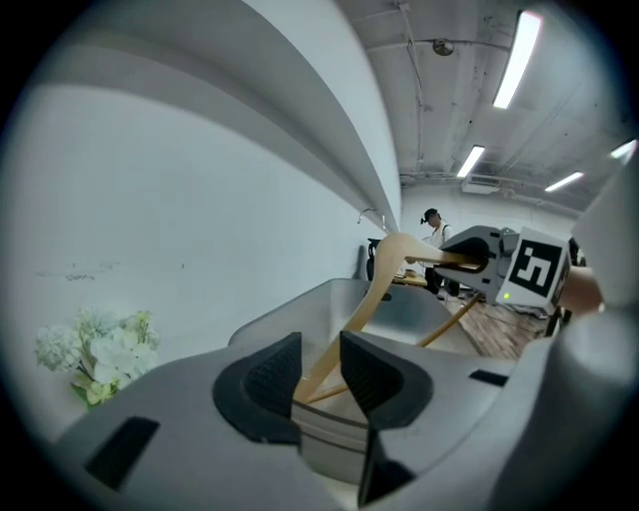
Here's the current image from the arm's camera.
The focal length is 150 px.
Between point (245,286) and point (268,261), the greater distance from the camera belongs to point (268,261).
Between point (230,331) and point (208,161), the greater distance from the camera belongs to point (230,331).
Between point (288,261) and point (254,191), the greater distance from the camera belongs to point (288,261).
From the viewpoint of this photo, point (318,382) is 14.2 cm away.
